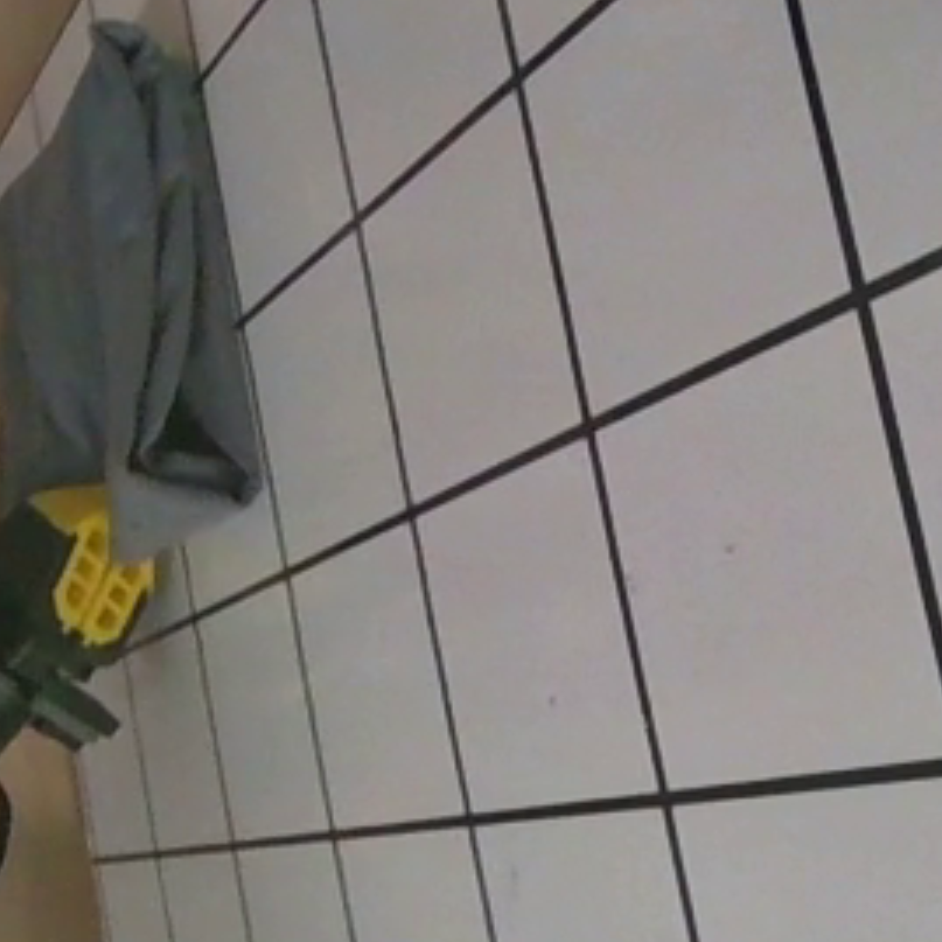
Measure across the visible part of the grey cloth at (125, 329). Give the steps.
True size ≈ 21.5 cm
Endpoints: (117, 25), (131, 557)
Size in the image = √((131 − 117)² + (557 − 25)²) = 532 px
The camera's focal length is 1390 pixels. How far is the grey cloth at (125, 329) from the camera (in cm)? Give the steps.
Depth = focal length × true size ÷ size in the image = 1390 × 21.5 ÷ 532 = 56.2 cm
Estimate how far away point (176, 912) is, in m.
0.659
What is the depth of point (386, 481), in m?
0.459
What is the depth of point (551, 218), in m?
0.374
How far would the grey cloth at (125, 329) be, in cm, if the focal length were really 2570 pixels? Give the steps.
Depth = focal length × true size ÷ size in the image = 2570 × 21.5 ÷ 532 = 103.9 cm
